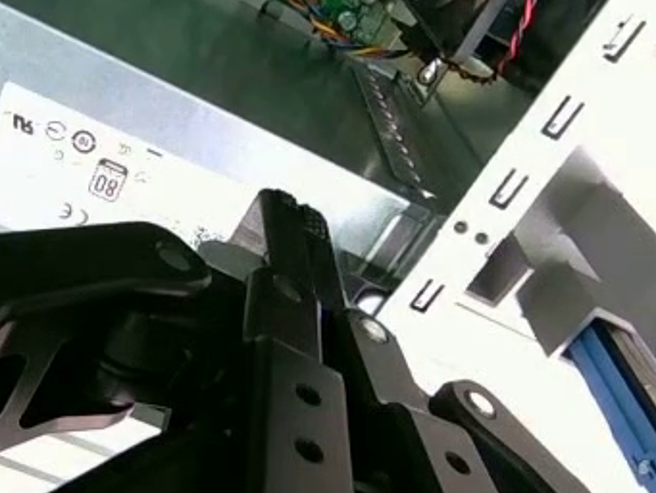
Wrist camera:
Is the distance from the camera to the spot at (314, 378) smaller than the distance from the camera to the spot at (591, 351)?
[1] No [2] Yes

[2] Yes

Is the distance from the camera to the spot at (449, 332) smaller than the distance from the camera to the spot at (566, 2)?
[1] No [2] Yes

[1] No

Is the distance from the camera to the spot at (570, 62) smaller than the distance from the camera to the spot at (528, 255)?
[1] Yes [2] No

[1] Yes

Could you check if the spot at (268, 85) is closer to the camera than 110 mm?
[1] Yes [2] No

[2] No

